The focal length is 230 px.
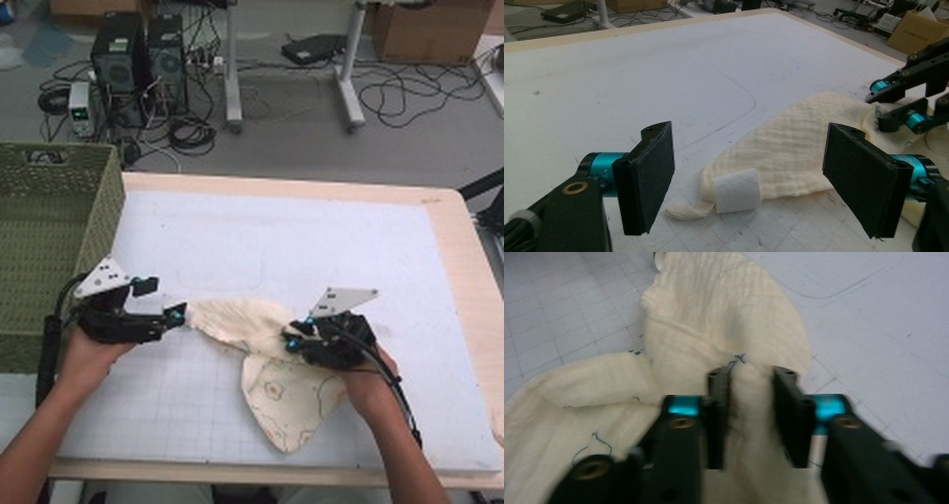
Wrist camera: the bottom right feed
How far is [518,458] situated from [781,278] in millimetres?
207

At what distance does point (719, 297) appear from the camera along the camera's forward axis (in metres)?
0.144

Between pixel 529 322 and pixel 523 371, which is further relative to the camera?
pixel 529 322

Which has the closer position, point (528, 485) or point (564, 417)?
point (528, 485)

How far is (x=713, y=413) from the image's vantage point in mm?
74

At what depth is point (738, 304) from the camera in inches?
5.11

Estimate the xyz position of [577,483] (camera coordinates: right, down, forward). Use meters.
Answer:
(-0.033, 0.023, 0.050)

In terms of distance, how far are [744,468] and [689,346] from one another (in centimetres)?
6.9

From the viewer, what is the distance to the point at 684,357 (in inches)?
4.73

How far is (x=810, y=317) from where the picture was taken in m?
0.172

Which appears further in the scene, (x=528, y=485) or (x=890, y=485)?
(x=528, y=485)

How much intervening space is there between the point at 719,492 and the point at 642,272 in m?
0.192

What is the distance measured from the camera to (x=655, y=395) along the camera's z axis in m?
0.111

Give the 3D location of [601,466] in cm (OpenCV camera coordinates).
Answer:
(-3.0, 2.1, 5.4)

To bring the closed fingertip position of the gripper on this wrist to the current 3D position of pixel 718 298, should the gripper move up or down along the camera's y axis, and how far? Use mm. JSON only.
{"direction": "up", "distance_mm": 56}

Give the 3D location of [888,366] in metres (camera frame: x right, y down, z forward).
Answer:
(0.107, -0.007, 0.149)

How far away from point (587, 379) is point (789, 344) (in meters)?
0.108

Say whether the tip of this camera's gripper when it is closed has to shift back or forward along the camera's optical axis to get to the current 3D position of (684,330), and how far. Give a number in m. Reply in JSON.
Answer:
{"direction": "forward", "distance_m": 0.019}

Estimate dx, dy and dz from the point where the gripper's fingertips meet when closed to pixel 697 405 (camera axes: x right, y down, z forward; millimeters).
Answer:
(-18, 3, -38)

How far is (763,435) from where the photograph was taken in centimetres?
8.9

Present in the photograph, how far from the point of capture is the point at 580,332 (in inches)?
6.53

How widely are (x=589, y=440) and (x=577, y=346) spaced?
85mm

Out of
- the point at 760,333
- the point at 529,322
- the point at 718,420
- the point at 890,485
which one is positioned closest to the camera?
the point at 890,485

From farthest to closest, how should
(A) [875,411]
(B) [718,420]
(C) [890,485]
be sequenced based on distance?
(A) [875,411]
(B) [718,420]
(C) [890,485]

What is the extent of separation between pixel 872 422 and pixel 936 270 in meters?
0.171

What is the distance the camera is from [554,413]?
0.386ft

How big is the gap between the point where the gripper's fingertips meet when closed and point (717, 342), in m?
0.030
